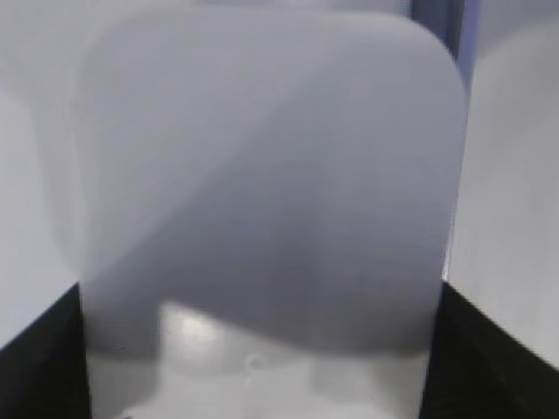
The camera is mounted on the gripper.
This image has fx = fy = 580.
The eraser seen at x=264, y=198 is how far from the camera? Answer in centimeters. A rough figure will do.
Depth: 9 centimeters.
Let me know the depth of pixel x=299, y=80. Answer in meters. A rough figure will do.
Around 0.09 meters.
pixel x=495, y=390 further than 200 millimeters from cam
no
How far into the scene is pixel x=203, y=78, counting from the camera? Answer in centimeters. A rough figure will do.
About 9 centimeters from the camera.
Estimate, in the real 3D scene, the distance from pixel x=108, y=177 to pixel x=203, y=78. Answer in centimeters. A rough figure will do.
Straight line: 2 centimeters.
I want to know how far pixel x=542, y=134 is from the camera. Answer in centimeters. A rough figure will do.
I'd estimate 18 centimeters.
